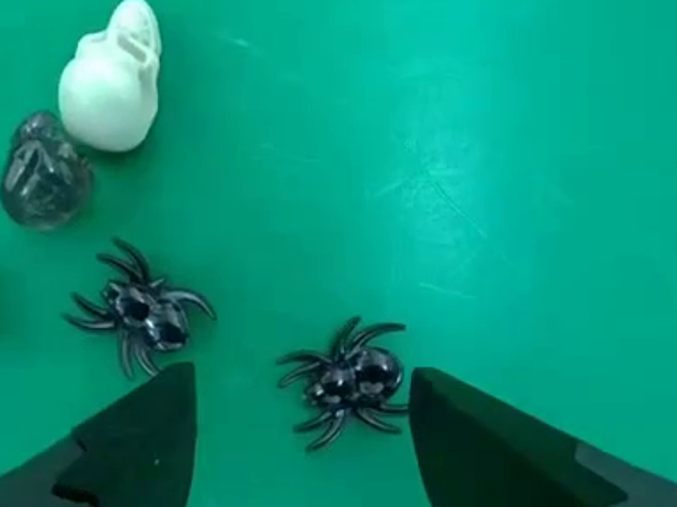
Query: Looking from the camera, where would a wedge on the white skull at (116, 85) stop it from drifting sideways into the black spider at (350, 382), right or left?
(1) left (2) right
Result: 2
Query: If a marble started at the white skull at (116, 85) and rolled straight toward the left edge of the photo, would it cross the photo's centre line?
(1) yes (2) no
Result: 2
